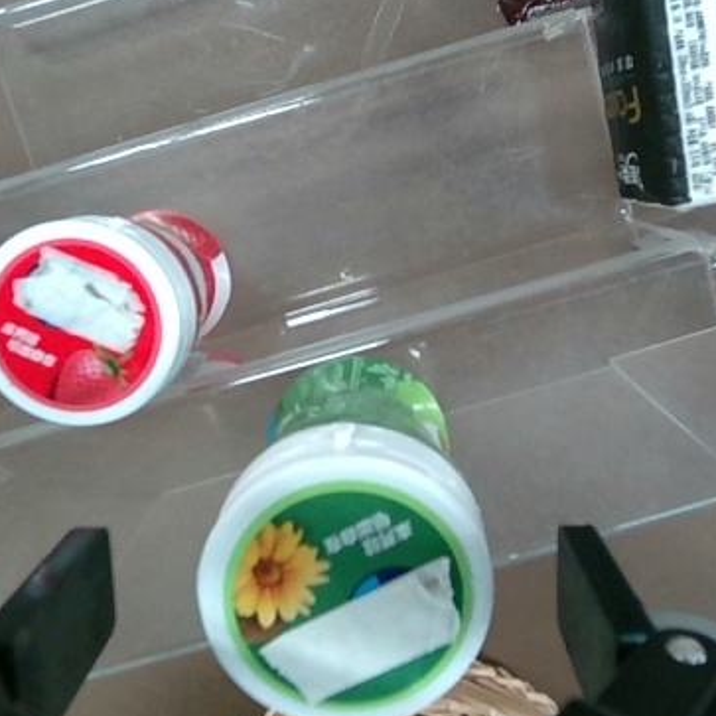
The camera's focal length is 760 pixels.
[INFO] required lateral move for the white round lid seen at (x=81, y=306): Left
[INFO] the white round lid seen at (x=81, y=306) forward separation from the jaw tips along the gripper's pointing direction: 4.2 centimeters
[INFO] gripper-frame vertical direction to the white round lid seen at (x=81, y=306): Up
